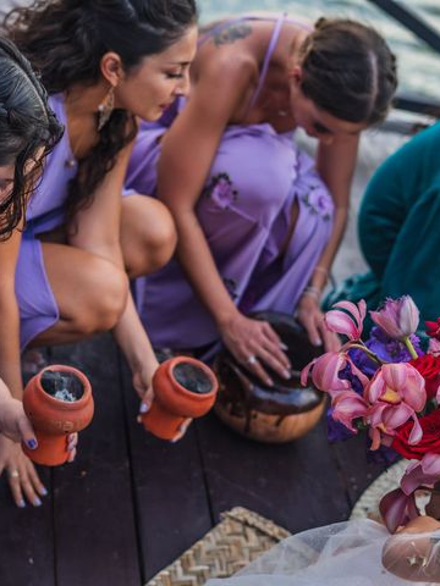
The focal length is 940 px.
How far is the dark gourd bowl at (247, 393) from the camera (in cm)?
225.0
